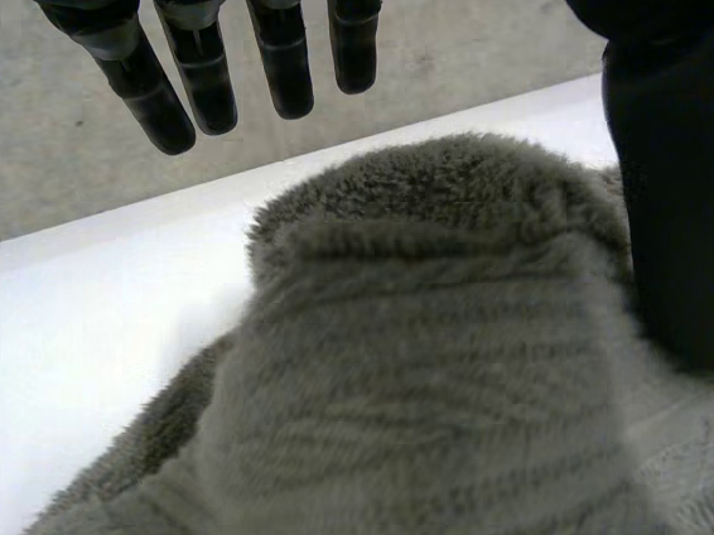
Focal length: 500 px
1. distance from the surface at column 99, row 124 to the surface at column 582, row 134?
0.536 metres
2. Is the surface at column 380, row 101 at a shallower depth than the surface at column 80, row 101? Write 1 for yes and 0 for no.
0
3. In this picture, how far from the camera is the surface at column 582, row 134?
0.548 metres
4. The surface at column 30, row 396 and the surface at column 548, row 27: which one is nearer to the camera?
The surface at column 30, row 396
